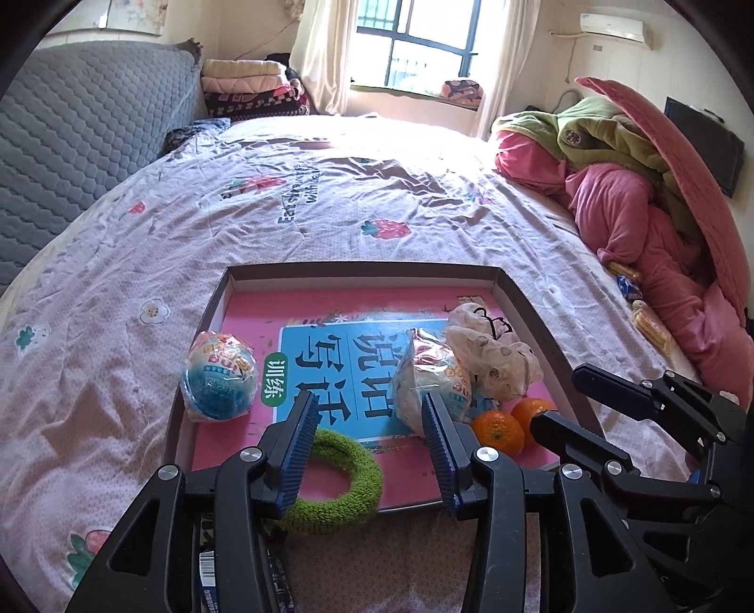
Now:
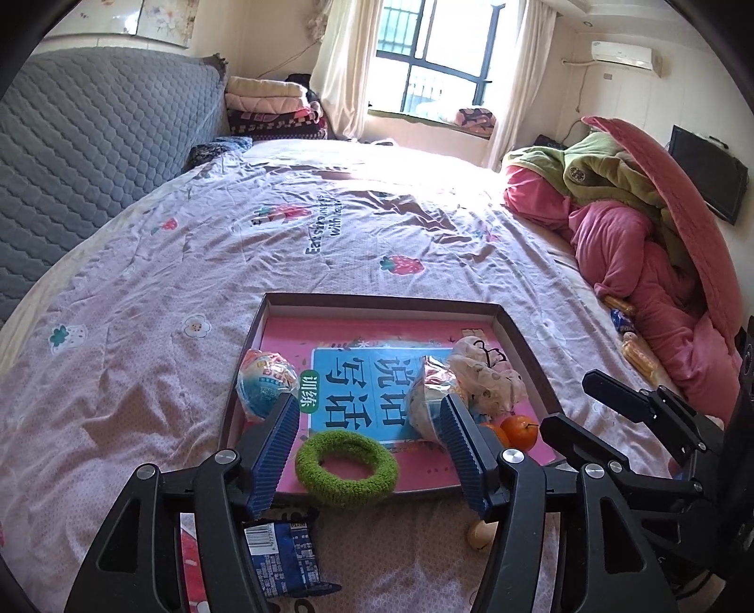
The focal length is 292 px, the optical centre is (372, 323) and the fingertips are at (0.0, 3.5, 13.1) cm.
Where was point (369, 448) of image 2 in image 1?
[346, 450]
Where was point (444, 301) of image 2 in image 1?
[436, 264]
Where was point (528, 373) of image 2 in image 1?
[539, 347]
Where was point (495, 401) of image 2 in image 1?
[504, 383]
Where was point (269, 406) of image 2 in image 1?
[218, 401]
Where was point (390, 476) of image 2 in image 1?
[370, 493]
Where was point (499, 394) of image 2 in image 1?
[509, 374]
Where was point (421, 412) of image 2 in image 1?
[409, 401]
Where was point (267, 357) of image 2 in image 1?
[217, 340]
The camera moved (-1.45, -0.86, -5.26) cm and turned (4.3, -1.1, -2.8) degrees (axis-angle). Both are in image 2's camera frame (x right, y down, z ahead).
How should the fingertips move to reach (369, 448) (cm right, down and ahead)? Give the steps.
Match in image 1: (346, 450)
Lens distortion: small
Without the rotation = (346, 450) rotated by (-4.3, 1.1, 2.8) degrees = (344, 475)
Disparity in y = 475 − 448 = 27 px
Pixels from centre = 475 − 323 = 152 px
Depth = (focal length × move down − pixels from centre × move ahead) ÷ disparity = (292 × (-0.86) − 152 × (-5.26)) ÷ 27 = (-251.12 − (-799.52)) ÷ 27 = 548.4 ÷ 27 = 20.3 cm
Right of the camera ≈ -0.2 cm
Down from the camera ≈ 9.3 cm
Offset = (right, down, depth) − fingertips = (-0.2, 9.3, 20.3) − (0.0, 3.5, 13.1) = (-0.2, 5.8, 7.2) cm
Between the fingers? no
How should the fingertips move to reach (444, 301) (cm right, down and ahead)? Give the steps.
Match in image 1: (436, 264)
Lens distortion: too large to triangulate
Depth by eye ≈ 35.7 cm
Right of the camera ≈ 9.0 cm
Down from the camera ≈ -2.7 cm
Offset = (right, down, depth) − fingertips = (9.0, -2.7, 35.7) − (0.0, 3.5, 13.1) = (9.0, -6.2, 22.6) cm
Between the fingers? no
